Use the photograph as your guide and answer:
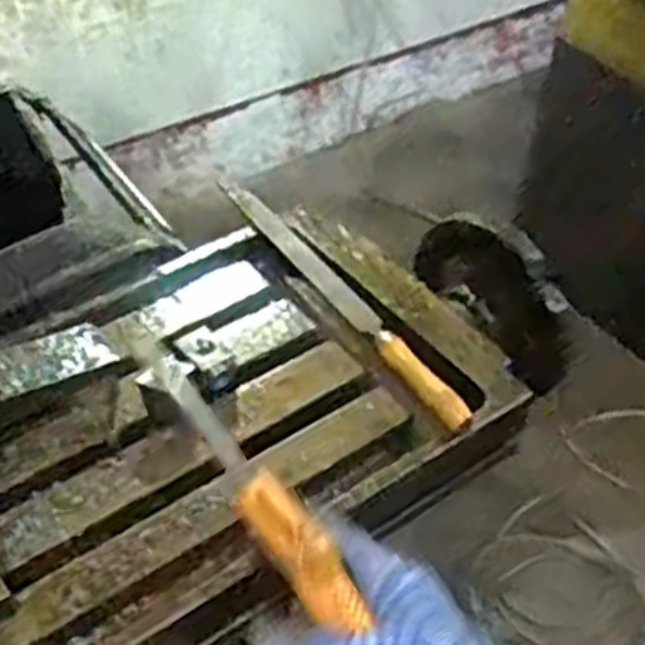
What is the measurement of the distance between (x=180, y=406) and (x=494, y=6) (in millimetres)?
1944

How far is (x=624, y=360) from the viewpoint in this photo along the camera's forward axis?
1.430 meters

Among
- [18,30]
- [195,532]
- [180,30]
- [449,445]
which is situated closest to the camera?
[195,532]

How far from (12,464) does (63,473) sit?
0.029 metres

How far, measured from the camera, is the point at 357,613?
424 millimetres

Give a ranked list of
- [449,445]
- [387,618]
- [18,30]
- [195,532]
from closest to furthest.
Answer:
[387,618] → [195,532] → [449,445] → [18,30]

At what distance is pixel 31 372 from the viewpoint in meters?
0.556

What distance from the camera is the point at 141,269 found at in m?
0.684

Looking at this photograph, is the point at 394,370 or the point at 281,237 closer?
the point at 394,370

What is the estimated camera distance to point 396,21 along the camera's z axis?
2154 millimetres

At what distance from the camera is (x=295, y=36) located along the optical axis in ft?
6.754

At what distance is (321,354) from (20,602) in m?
0.235

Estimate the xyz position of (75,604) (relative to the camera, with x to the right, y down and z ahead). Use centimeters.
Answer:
(-12.9, 14.7, 50.5)

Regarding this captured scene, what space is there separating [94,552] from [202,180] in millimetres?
1704

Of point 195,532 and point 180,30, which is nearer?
point 195,532

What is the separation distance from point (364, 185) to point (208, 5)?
0.646 metres

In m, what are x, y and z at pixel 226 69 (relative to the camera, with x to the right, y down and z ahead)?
(-0.196, -0.515, 2.043)

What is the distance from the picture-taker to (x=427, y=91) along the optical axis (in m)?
2.393

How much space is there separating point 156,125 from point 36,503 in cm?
157.4

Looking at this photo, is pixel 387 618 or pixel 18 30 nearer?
pixel 387 618

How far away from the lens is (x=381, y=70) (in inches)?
88.51

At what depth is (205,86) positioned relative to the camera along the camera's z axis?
204.3 centimetres

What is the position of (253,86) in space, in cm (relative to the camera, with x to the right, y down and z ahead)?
(-14.6, -49.4, 210.7)
